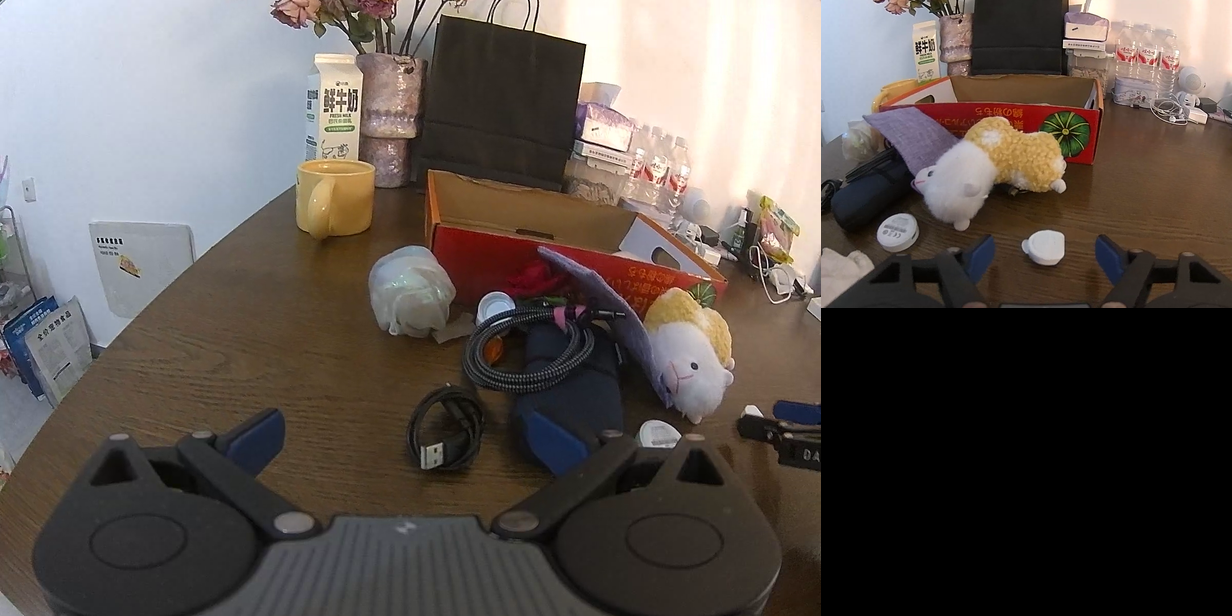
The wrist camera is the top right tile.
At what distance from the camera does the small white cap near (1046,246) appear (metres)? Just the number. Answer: 0.170
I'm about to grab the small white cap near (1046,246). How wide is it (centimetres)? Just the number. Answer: 3.2
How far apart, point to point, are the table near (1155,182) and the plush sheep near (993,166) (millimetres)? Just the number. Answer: 189
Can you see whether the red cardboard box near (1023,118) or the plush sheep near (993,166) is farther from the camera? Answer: red cardboard box
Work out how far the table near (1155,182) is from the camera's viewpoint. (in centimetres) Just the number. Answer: 26.5
